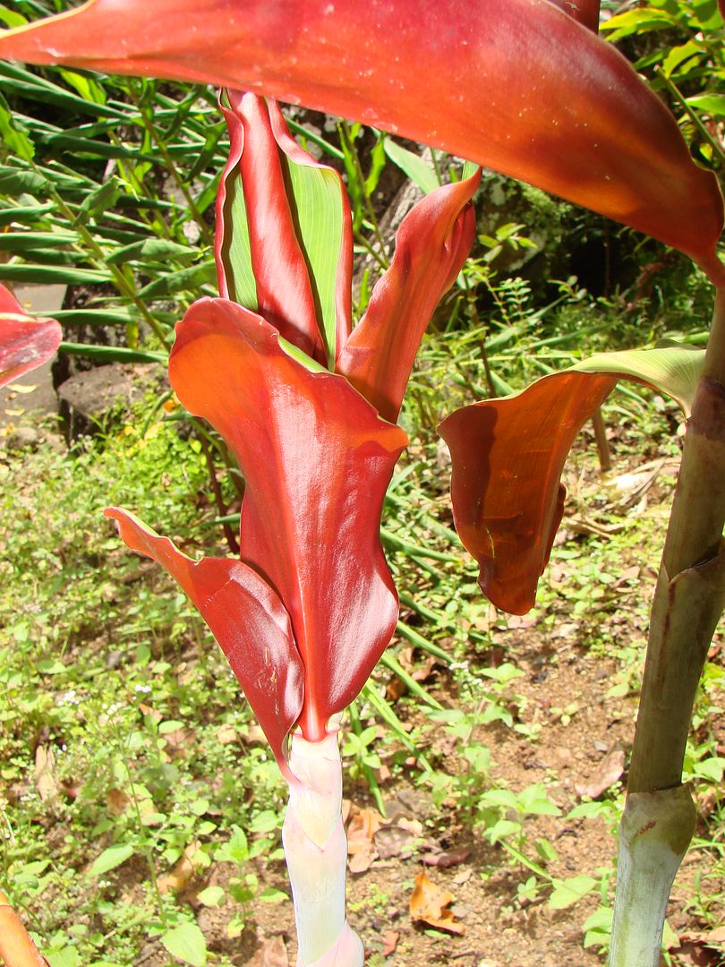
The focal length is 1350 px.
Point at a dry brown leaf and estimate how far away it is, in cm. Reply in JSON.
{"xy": [362, 839], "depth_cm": 110.9}
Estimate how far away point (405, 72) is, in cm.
31.1
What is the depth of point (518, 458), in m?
0.496
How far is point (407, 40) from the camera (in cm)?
30.9
